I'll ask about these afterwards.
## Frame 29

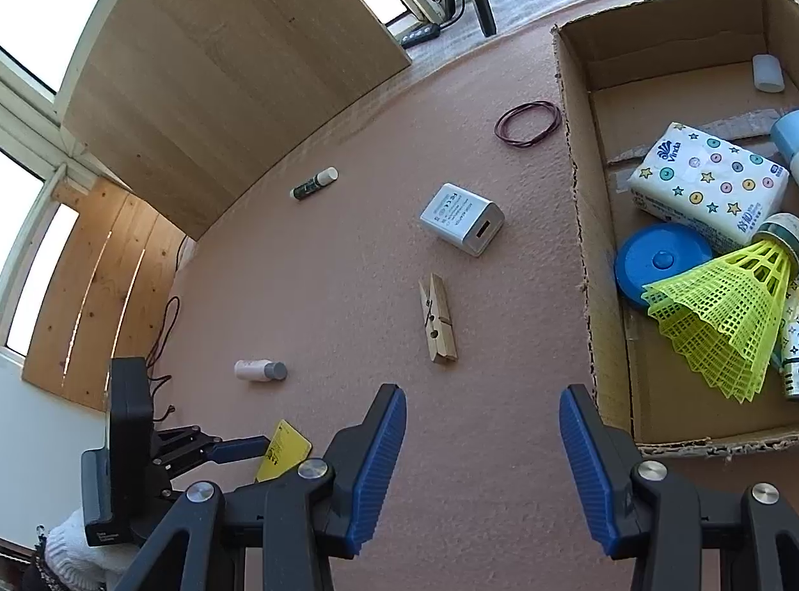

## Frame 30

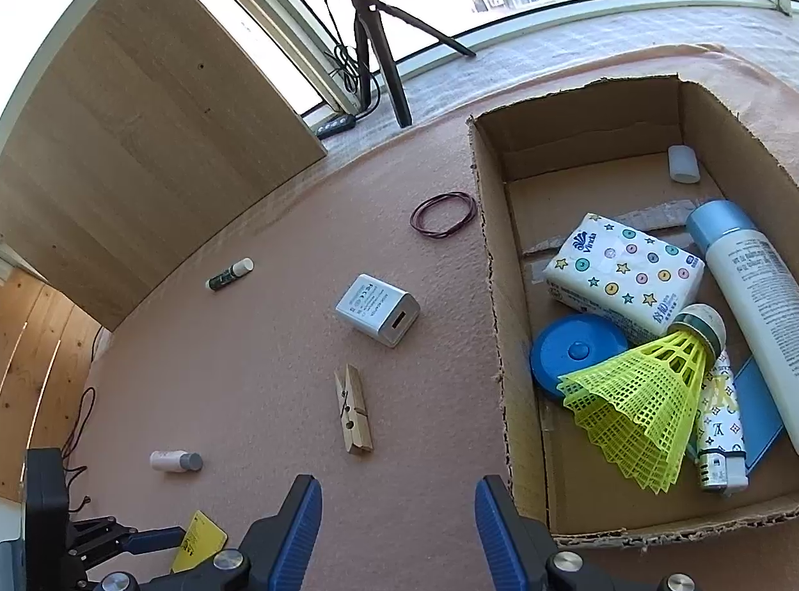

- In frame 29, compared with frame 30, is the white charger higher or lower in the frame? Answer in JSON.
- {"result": "higher"}
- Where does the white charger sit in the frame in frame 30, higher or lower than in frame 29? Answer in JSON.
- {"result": "lower"}
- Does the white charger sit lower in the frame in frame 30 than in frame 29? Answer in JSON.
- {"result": "yes"}
